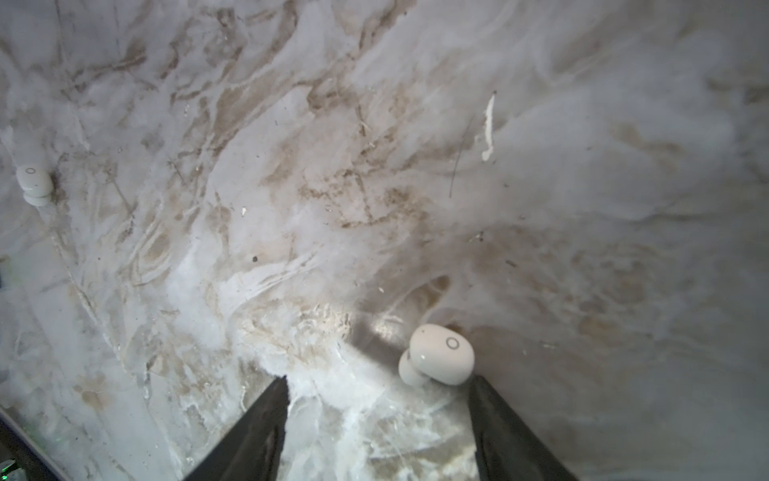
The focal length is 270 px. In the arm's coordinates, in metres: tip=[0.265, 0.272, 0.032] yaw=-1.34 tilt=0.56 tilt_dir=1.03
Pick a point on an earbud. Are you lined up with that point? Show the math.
Earbud: pixel (439, 356)
Spot straight below the gripper: (391, 368)
Error right in the picture ~ 0.020 m
Error up in the picture ~ 0.013 m
Picture right, in the arm's axes = (cos(yaw), sin(yaw)) = (cos(-1.34), sin(-1.34)) = (0.229, -0.973)
Picture up, in the arm's axes = (-sin(yaw), cos(yaw)) = (0.973, 0.229)
Move = error right * picture right + error up * picture up = 0.020 * (0.229, -0.973) + 0.013 * (0.973, 0.229) = (0.017, -0.016) m
New position = tip + move = (0.265, 0.272) + (0.017, -0.016) = (0.282, 0.256) m
Length of the move = sqrt(0.017**2 + (-0.016)**2) = 0.023 m
Lined up (within 0.02 m)? 0.023 >= 0.02, so no
